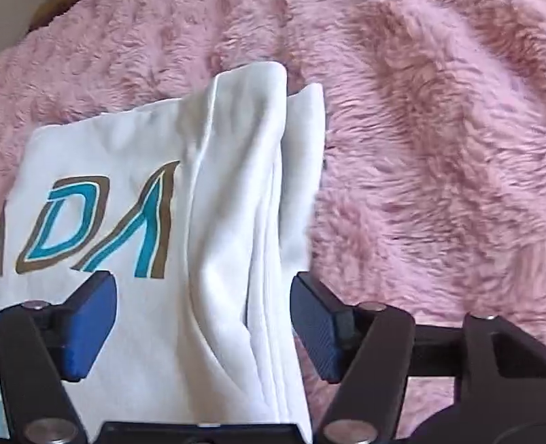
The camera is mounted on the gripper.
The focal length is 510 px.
Query: Quick one: point (394, 336) or point (349, 109), which is farther out from the camera?
Result: I'd go with point (349, 109).
Query: Point (326, 166) closer than point (11, 80)? True or false?
Result: True
Query: For this photo, is point (357, 277) or point (459, 311) closer to the camera?
Result: Looks like point (459, 311).
